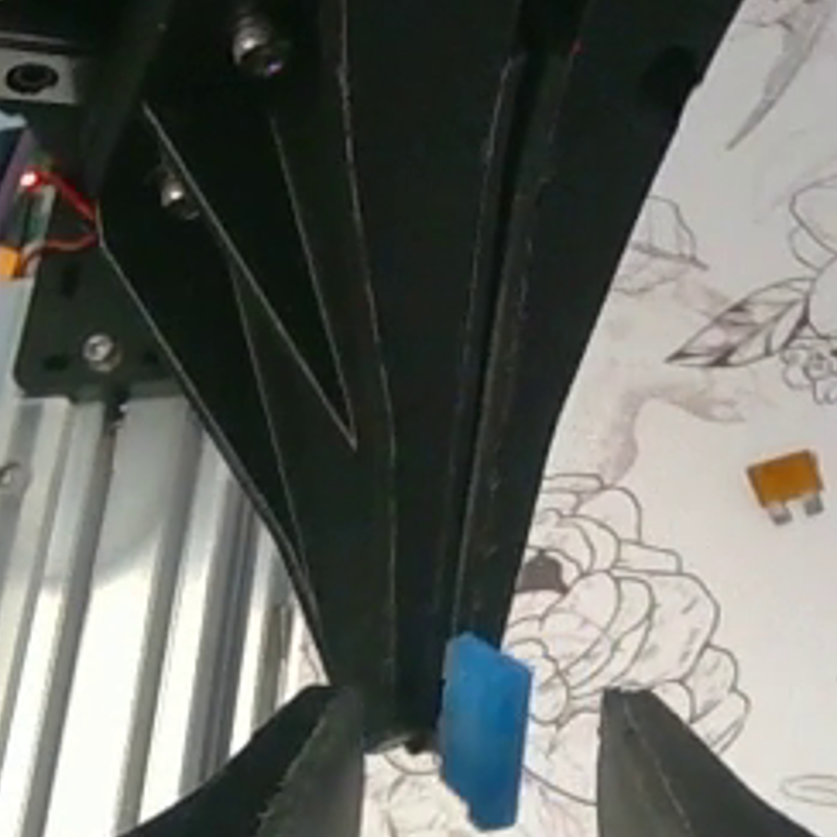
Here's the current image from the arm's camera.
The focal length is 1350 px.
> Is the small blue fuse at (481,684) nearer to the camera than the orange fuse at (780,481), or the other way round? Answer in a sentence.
Of the orange fuse at (780,481) and the small blue fuse at (481,684), the shallower in depth is the small blue fuse.
